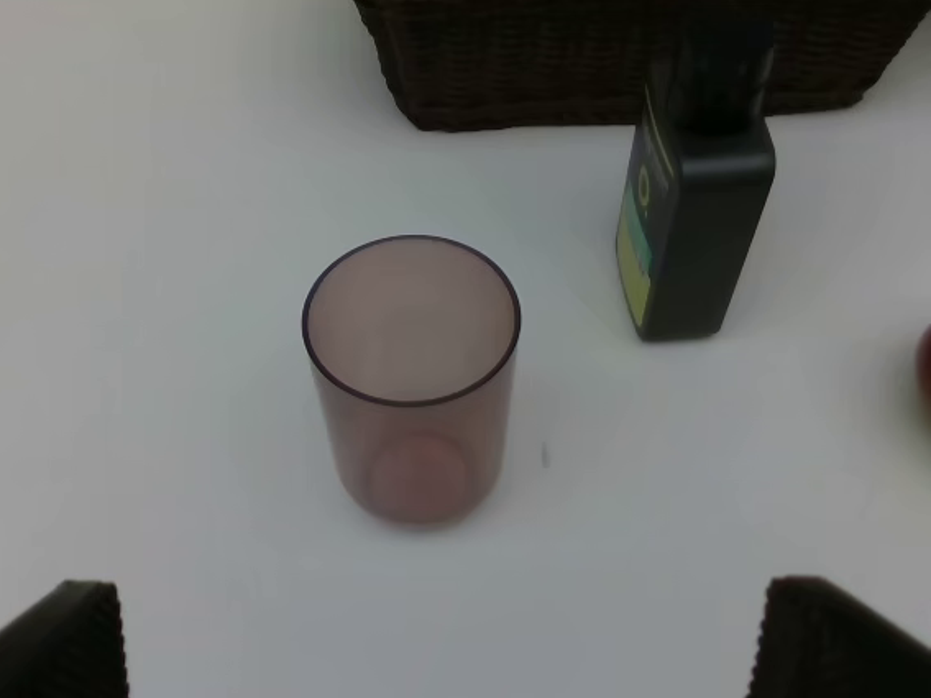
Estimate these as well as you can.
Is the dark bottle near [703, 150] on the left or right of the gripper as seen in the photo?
right
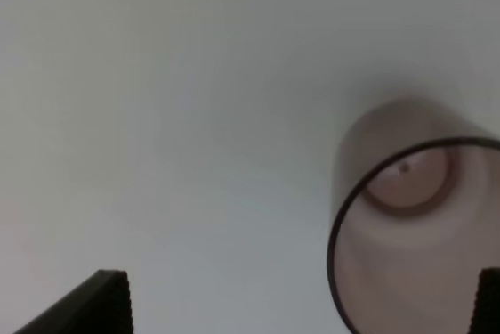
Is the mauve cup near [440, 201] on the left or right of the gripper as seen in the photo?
right
